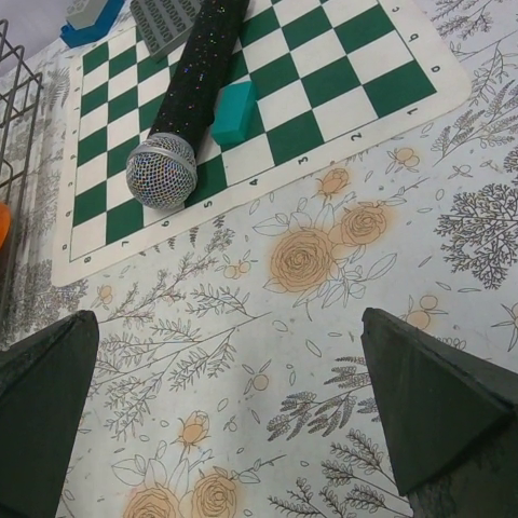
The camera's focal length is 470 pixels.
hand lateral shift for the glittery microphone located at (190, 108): 3.0 centimetres to the left.
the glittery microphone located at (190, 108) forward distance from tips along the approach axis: 23.2 centimetres.
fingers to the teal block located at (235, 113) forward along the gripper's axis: 23.1 centimetres.
